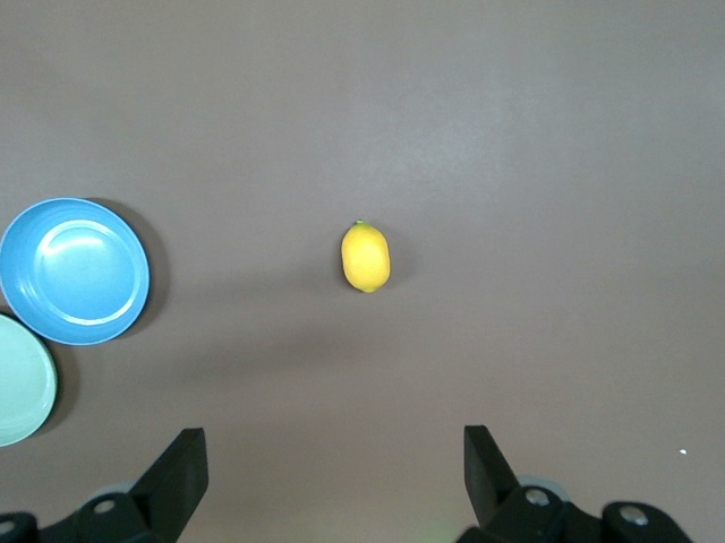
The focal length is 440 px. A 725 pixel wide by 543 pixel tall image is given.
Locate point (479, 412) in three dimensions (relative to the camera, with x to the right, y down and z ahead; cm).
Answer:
(16.5, 20.2, 63.2)

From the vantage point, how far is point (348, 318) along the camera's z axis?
0.612 meters

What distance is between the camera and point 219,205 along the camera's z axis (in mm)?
587

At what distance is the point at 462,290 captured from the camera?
0.603m

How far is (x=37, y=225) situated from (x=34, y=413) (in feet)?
0.888

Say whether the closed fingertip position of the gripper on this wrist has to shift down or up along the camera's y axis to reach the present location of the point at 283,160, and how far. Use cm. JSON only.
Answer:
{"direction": "up", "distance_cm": 20.9}

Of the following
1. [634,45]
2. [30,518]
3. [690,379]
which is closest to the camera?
[30,518]

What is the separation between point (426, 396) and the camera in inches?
24.77

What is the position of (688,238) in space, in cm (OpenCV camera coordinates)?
(43.7, -4.8, 58.8)

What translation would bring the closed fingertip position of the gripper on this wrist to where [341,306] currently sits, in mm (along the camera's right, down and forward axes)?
(-22, -14, 445)

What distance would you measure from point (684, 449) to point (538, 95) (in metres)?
0.554

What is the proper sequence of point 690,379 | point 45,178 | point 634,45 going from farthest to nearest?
point 690,379 > point 45,178 > point 634,45

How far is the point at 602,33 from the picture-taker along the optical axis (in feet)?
1.793

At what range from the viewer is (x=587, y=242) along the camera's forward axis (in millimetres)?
590

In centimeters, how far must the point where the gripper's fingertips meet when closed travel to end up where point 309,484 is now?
55.9

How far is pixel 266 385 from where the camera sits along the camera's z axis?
629 millimetres

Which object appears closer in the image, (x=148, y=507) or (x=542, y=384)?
(x=148, y=507)

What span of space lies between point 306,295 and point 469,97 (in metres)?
0.338

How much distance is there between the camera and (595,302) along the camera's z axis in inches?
23.78

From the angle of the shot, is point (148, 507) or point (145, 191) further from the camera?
point (145, 191)

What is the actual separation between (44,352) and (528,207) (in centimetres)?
69.6

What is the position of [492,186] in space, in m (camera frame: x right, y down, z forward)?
(0.168, -0.116, 0.579)

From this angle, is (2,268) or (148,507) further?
(2,268)

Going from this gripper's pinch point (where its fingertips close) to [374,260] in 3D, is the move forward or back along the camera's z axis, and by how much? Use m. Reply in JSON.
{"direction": "forward", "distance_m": 0.381}

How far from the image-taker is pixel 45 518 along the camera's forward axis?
66.7 cm

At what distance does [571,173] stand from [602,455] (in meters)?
0.414

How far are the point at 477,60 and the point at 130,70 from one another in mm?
445
